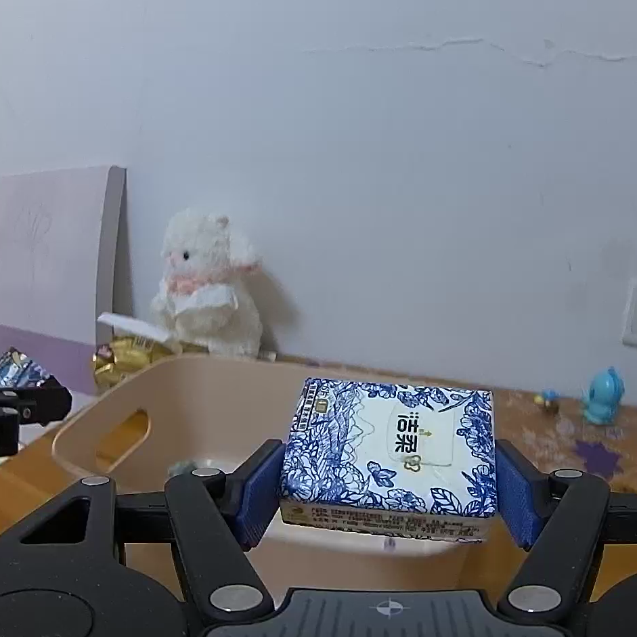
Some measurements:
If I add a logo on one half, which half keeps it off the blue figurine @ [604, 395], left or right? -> Left.
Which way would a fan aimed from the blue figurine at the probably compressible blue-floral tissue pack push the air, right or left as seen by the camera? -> Left.
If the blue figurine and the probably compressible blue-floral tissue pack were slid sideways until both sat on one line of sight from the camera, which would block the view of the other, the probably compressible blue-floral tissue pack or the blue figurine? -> The probably compressible blue-floral tissue pack.
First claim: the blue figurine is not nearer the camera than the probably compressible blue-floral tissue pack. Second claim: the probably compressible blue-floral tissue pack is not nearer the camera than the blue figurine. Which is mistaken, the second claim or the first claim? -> The second claim.
